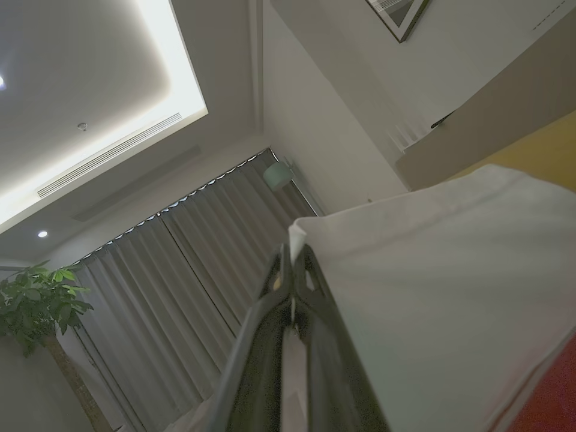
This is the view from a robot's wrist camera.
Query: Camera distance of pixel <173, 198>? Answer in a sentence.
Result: Pixel <173, 198> appears at a camera distance of 337 cm.
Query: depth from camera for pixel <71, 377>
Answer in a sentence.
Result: Pixel <71, 377> appears at a camera distance of 234 cm.
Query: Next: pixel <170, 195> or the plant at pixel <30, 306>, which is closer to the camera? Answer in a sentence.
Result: Weighing pixel <170, 195> against the plant at pixel <30, 306> for camera distance, the nearer is the plant at pixel <30, 306>.
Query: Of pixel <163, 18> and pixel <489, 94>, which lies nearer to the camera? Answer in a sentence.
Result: Looking at pixel <163, 18> and pixel <489, 94>, the camera sits closer to pixel <489, 94>.
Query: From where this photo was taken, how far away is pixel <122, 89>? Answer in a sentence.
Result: Pixel <122, 89> has a depth from the camera of 219 cm.
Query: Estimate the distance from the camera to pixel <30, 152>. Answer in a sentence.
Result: The depth at pixel <30, 152> is 215 cm.
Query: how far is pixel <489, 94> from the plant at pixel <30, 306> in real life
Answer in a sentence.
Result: The 3D distance between the plant at pixel <30, 306> and pixel <489, 94> comes to 325 cm.
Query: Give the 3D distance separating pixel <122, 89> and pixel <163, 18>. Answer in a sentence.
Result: The segment joining pixel <122, 89> and pixel <163, 18> has a length of 61 cm.
